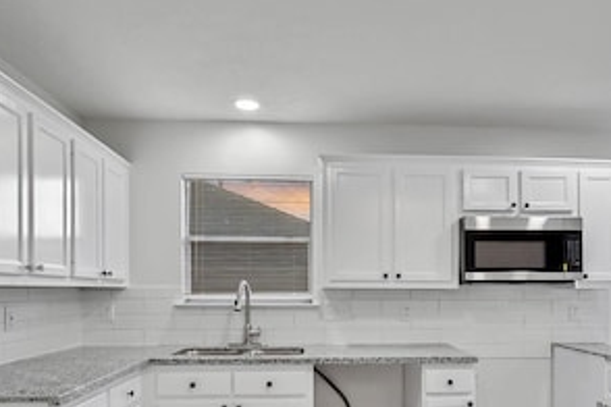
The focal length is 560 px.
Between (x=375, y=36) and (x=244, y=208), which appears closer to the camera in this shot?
(x=375, y=36)

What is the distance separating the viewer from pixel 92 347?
3.71 meters

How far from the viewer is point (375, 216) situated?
146 inches

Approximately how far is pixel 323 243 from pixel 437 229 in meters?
0.77

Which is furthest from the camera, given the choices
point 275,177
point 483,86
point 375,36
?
point 275,177

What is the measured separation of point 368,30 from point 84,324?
8.74 ft

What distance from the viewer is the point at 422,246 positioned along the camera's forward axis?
3699mm

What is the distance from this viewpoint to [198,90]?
3.49m

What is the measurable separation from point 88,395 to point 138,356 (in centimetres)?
93

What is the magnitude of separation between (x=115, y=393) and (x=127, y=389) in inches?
6.6

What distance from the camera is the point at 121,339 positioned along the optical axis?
12.6 ft

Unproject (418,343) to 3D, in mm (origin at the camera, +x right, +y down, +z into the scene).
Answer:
(806, 999, 3828)

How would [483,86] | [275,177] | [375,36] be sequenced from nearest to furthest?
[375,36]
[483,86]
[275,177]

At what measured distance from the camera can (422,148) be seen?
412cm

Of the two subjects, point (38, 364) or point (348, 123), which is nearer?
point (38, 364)

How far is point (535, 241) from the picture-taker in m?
3.64

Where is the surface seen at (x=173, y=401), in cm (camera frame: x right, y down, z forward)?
(-73, 112, 307)

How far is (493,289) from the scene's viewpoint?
154 inches

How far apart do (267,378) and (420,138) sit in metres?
2.07

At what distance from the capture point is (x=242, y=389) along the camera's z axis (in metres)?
3.07

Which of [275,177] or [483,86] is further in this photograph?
[275,177]

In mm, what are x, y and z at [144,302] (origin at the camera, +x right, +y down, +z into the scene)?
(-1094, 700, 3903)

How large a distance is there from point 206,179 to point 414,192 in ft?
4.76
